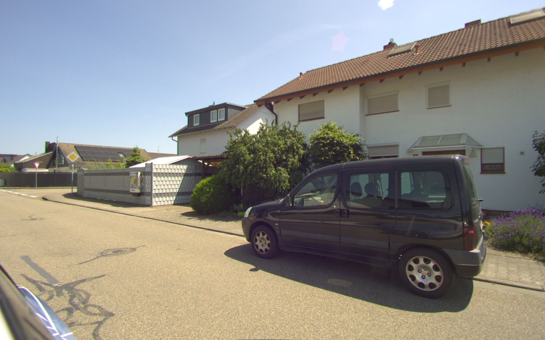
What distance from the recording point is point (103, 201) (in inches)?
676

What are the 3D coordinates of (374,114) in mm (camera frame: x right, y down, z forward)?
(4691, -2337, 12480)

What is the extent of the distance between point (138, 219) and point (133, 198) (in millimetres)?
4982

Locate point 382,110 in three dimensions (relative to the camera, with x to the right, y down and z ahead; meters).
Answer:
(4.99, -2.50, 12.35)

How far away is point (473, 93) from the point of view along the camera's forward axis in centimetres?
1029

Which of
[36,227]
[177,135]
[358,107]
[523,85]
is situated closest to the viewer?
[36,227]

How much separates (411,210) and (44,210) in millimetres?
15663

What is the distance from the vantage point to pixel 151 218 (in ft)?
34.3

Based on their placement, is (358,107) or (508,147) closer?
(508,147)

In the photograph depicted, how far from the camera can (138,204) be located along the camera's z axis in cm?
1452

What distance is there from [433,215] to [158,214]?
10450 millimetres

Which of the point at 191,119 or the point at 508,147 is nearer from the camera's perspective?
the point at 508,147

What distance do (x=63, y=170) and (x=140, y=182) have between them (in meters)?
39.7

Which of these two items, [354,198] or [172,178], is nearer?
[354,198]

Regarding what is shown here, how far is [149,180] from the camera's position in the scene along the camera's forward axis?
13.9 metres

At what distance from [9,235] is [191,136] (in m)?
22.1

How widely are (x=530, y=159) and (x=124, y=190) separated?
17842mm

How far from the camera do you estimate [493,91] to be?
32.6ft

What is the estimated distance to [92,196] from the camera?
18.6 m

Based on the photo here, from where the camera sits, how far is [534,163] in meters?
9.24

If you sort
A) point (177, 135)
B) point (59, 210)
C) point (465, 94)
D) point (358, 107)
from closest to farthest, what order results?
point (465, 94)
point (358, 107)
point (59, 210)
point (177, 135)

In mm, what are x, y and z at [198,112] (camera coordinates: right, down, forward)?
(-7111, -5642, 28791)

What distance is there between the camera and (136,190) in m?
14.2
